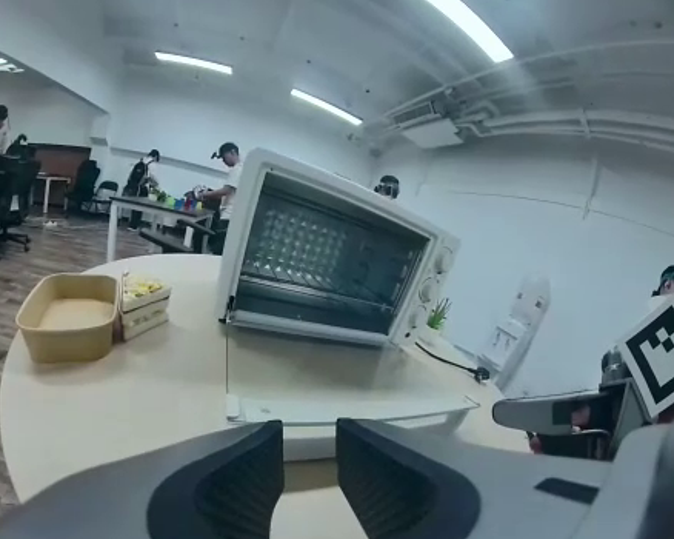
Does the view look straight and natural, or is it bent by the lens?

It is bent by a wide-angle lens, so straight edges look curved and tilted.

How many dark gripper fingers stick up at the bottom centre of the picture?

Two

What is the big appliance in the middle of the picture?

It is a white toaster oven with its door open.

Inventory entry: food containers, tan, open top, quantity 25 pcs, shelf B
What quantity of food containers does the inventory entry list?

25 pcs

Checking: how far is the point at (310, 447) from my camera right now in inches? No need to be exact.

6 inches.

